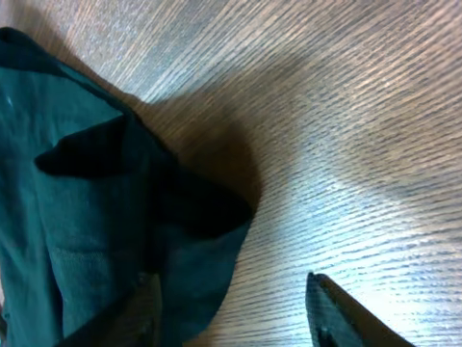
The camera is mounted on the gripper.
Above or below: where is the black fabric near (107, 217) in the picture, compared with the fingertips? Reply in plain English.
In the picture, the black fabric near (107, 217) is above the fingertips.

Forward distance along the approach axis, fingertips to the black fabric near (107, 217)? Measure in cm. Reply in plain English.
The remaining forward travel before the fingers are even with the black fabric near (107, 217) is 1.3 cm.

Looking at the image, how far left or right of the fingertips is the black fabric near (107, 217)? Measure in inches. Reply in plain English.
The left/right gap between the gripper fingers and the black fabric near (107, 217) measures 1.7 in left.

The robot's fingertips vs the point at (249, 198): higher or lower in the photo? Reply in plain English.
In the photo, the robot's fingertips appear lower than the point at (249, 198).

